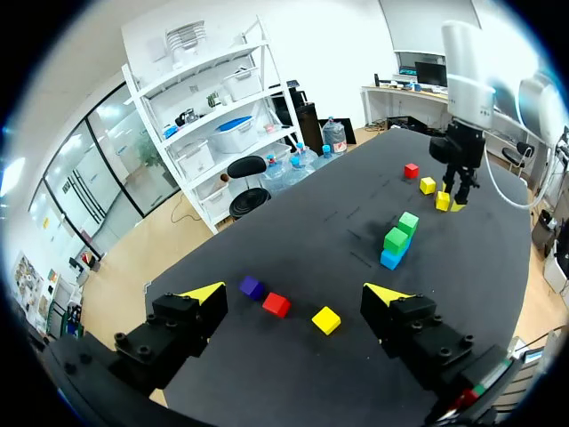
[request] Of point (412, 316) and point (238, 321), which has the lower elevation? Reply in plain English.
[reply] The one that's lower is point (238, 321).
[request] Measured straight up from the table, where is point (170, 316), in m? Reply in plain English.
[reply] Point (170, 316) is 0.242 m above the table.
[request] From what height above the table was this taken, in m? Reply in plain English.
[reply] The camera is 0.299 m above the table.
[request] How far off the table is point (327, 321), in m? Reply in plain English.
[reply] Relative to the table, the height of point (327, 321) is 0.029 m.
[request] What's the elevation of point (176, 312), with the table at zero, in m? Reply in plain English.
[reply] Measured up from the table, point (176, 312) is at 0.243 m.
